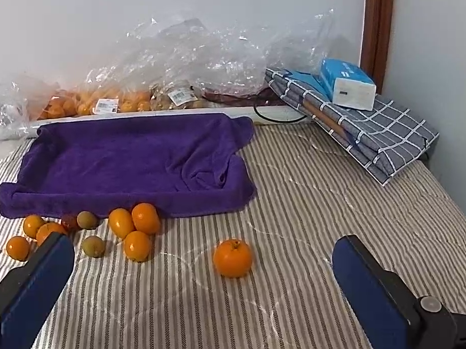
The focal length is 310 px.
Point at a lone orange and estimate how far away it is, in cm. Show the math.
Pixel: (233, 257)
Opposite edges: (212, 258), (253, 258)
Size in the image = 253 - 212 = 41 px
Physical size ≈ 4.4 cm
Depth = focal length * physical size / size in the image = 310 * 4.4 / 41 = 33.3 cm
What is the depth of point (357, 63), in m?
0.736
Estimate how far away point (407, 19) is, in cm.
55.0
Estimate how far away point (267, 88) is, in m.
0.608
